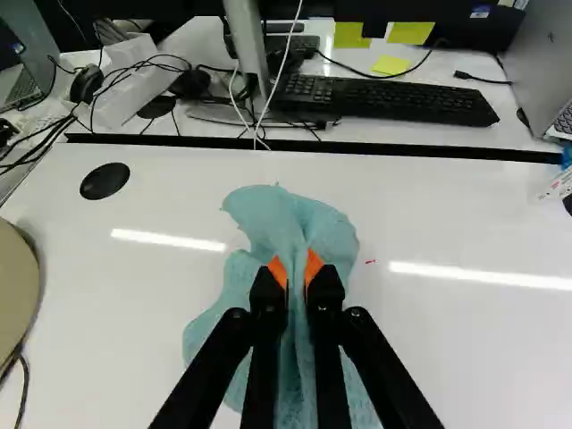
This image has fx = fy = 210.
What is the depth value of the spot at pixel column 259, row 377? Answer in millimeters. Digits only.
92
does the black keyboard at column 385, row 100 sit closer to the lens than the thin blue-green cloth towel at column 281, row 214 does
no
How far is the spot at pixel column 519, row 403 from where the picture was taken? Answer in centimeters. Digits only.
20.9
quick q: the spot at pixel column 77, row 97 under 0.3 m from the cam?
no
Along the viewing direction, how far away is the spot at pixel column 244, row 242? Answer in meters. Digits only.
0.313
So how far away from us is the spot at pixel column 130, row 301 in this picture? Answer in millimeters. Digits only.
280
